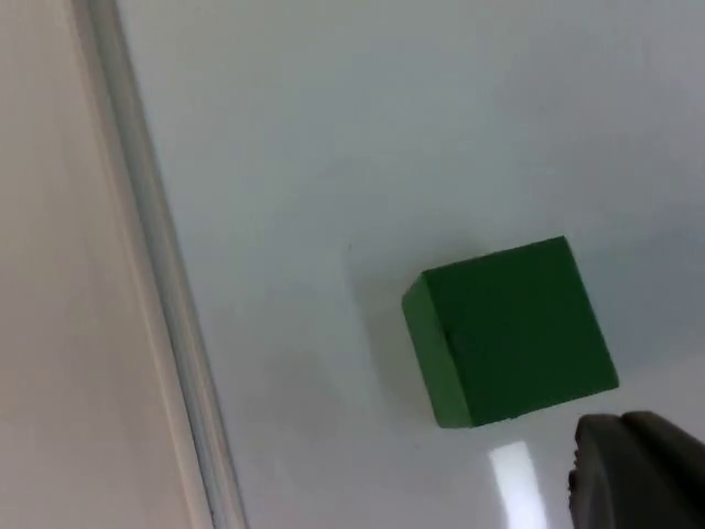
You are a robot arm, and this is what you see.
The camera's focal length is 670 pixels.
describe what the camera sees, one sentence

A green cube sits on a pale, slightly shiny surface, with a raised strip running down the left side and a dark gripper part in the bottom right corner.

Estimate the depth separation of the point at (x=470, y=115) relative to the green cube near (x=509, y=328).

0.077m.

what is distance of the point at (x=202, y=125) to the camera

0.272m.

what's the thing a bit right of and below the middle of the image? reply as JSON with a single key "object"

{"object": "green cube"}

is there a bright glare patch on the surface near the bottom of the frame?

Yes, there is.

